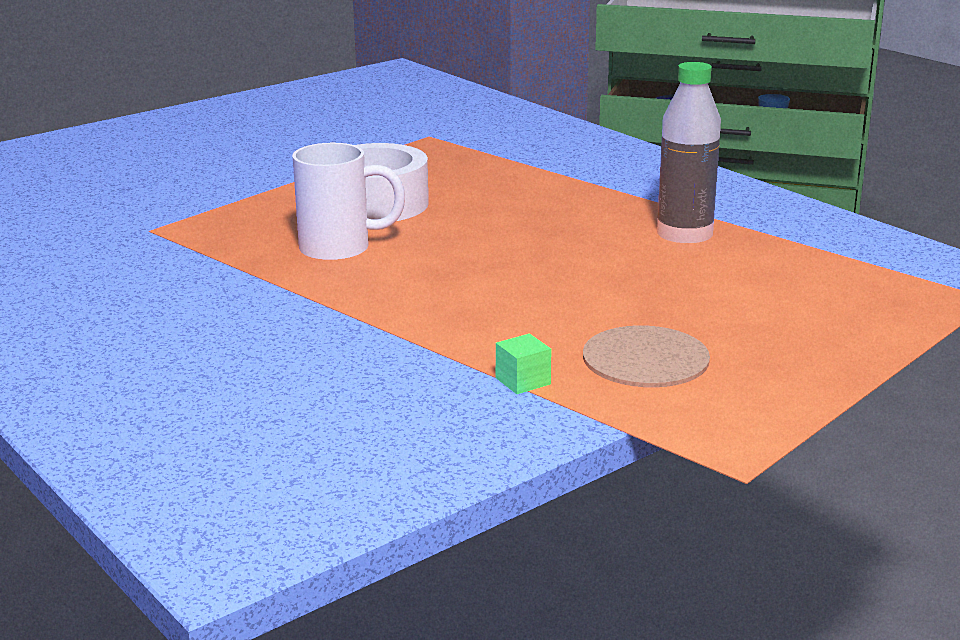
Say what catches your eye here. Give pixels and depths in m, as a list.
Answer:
- coaster [646, 356]: 1.088 m
- mug [337, 200]: 1.255 m

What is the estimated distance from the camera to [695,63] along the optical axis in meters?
1.269

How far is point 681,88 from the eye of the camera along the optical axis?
126.3 centimetres

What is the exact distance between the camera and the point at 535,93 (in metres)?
2.612

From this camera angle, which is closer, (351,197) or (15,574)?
(351,197)

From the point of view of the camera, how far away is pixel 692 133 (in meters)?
1.260

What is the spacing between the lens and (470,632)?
1807mm

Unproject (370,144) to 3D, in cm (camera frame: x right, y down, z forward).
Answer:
(-11.4, -18.3, 143.1)

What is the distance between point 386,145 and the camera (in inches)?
56.22

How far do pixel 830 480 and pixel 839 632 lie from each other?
0.376 metres

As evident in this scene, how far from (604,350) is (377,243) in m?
0.309

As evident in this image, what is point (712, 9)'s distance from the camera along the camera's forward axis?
3005 mm

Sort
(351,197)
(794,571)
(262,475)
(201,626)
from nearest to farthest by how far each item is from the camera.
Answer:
1. (201,626)
2. (262,475)
3. (351,197)
4. (794,571)

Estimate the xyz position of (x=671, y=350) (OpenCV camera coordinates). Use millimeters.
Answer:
(153, 24, 1097)

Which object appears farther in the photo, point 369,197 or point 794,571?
point 794,571

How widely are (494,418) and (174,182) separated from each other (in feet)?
2.021

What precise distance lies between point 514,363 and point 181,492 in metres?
0.265

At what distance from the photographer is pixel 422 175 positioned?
137.3cm
